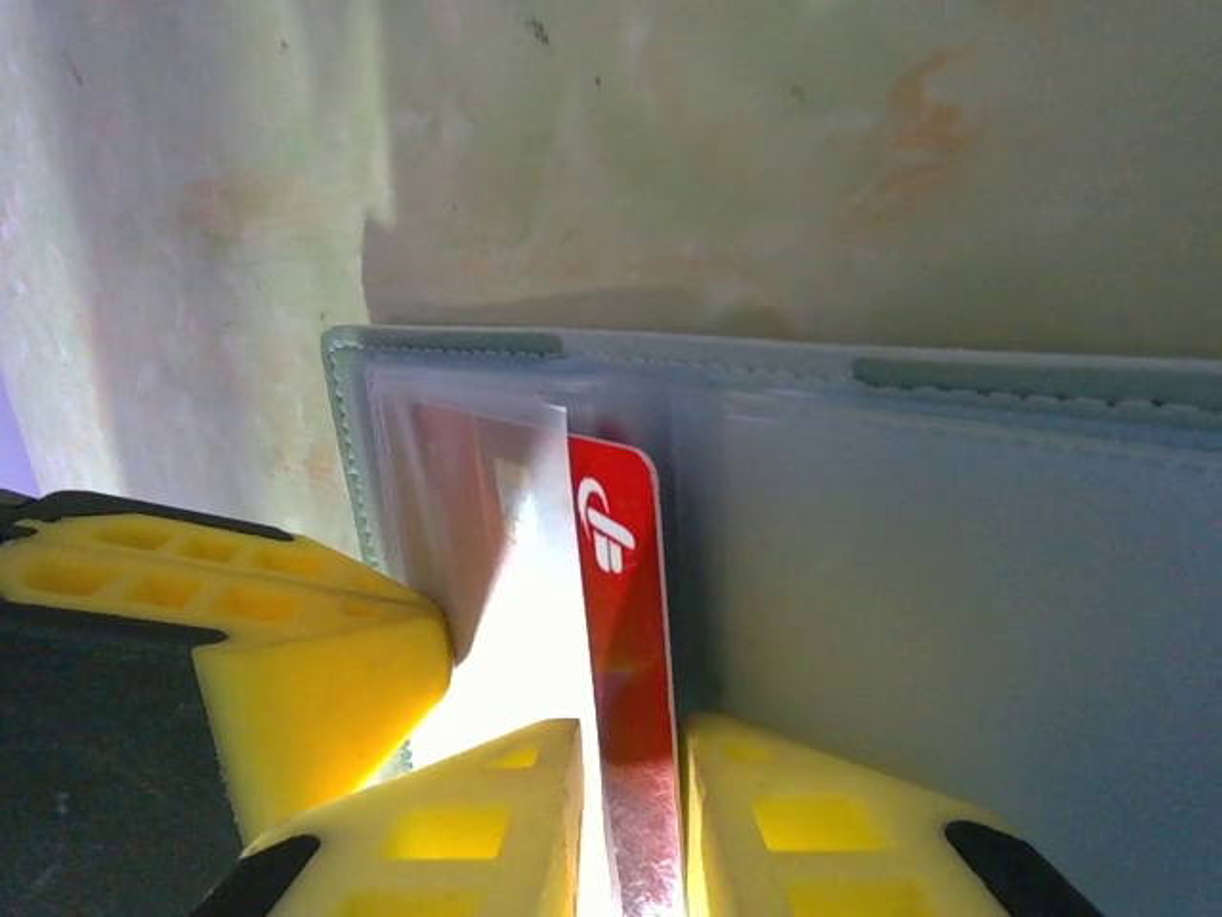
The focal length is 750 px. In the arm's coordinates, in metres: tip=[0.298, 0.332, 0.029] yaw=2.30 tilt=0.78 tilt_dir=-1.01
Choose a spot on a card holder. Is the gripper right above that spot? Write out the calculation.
Card holder: at (948, 558)
Spot straight below the gripper: (657, 731)
Gap right in the picture ≈ 0.031 m
Gap up in the picture ≈ 0.031 m
Picture right, in the arm's axes = (cos(yaw), sin(yaw)) = (cos(2.30), sin(2.30)) = (-0.666, 0.746)
Picture up, in the arm's axes = (-sin(yaw), cos(yaw)) = (-0.746, -0.666)
Move = gap right × picture right + gap up × picture up = 0.031 × (-0.666, 0.746) + 0.031 × (-0.746, -0.666) = (-0.044, 0.002) m
Goal = tip + move = (0.298, 0.332) + (-0.044, 0.002) = (0.254, 0.334) m
Length of the move = √((-0.044)² + 0.002²) = 0.044 m
Lined up (within 0.02 m)? 0.044 ≥ 0.02, so no
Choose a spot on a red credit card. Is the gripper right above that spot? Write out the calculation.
Red credit card: at (613, 476)
Spot straight below the gripper: (657, 731)
Gap right in the picture ≈ -0.005 m
Gap up in the picture ≈ 0.034 m
Picture right, in the arm's axes = (cos(yaw), sin(yaw)) = (cos(2.30), sin(2.30)) = (-0.666, 0.746)
Picture up, in the arm's axes = (-sin(yaw), cos(yaw)) = (-0.746, -0.666)
Move = gap right × picture right + gap up × picture up = -0.005 × (-0.666, 0.746) + 0.034 × (-0.746, -0.666) = (-0.022, -0.026) m
Goal = tip + move = (0.298, 0.332) + (-0.022, -0.026) = (0.276, 0.306) m
Length of the move = √((-0.022)² + (-0.026)²) = 0.034 m
Lined up (within 0.02 m)? 0.034 ≥ 0.02, so no
